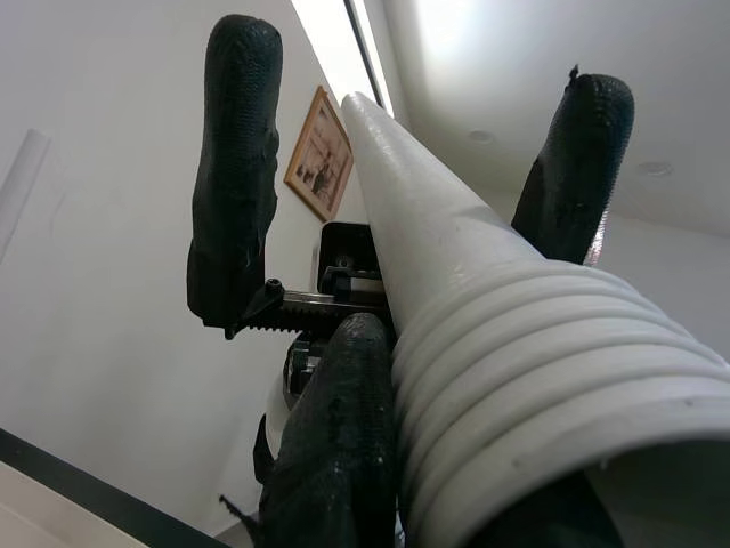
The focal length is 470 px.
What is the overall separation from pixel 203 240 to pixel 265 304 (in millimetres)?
25

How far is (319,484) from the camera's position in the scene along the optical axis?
6.2cm

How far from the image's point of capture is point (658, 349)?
0.231 feet

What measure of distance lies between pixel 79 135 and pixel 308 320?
0.914 m

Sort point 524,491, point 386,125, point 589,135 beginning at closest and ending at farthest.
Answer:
point 524,491
point 589,135
point 386,125

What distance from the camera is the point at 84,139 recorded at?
0.853 metres

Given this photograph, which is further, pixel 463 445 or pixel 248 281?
pixel 248 281

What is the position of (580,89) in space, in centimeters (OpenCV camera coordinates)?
(4.8, -4.2, 10.6)

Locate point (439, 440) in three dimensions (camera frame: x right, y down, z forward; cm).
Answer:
(1.0, 2.5, 6.8)

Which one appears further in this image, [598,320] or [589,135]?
[589,135]

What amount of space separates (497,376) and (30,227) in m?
0.951

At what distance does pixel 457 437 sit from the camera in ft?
0.219

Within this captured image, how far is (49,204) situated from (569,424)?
38.37 inches

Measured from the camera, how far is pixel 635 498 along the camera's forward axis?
0.240ft

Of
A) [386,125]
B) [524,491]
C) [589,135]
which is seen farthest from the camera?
[386,125]

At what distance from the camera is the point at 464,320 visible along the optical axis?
72 millimetres

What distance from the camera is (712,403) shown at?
6.1 centimetres

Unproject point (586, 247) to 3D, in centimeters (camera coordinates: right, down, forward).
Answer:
(5.3, -0.6, 11.5)

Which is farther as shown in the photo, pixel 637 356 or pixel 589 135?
pixel 589 135

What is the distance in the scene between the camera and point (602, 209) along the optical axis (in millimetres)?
113

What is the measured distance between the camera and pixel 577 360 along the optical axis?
6.9 centimetres

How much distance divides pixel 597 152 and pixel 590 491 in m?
0.074

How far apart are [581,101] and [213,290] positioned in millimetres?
100
